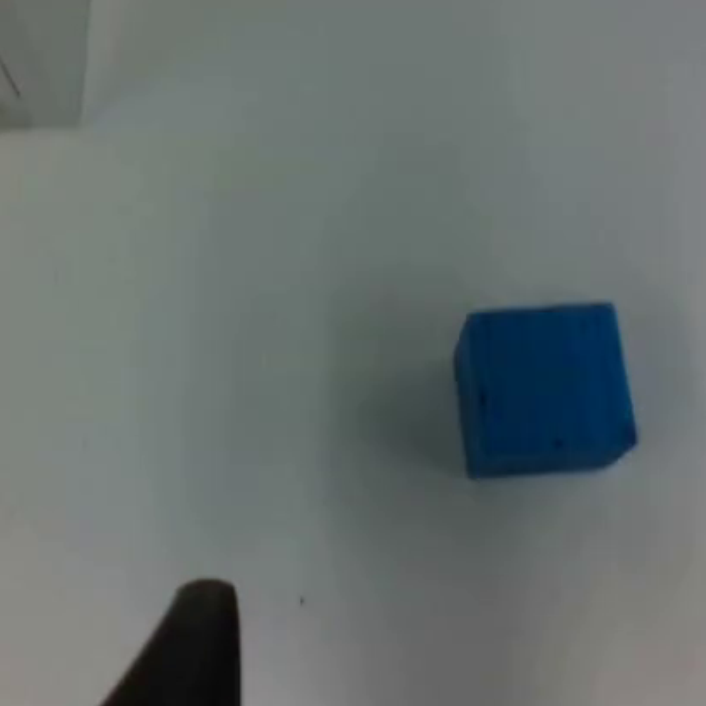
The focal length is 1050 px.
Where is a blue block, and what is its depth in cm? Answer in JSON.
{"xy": [541, 378], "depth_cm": 34.1}
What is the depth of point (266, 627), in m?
0.37
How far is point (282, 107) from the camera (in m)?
0.43
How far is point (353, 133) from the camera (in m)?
0.43
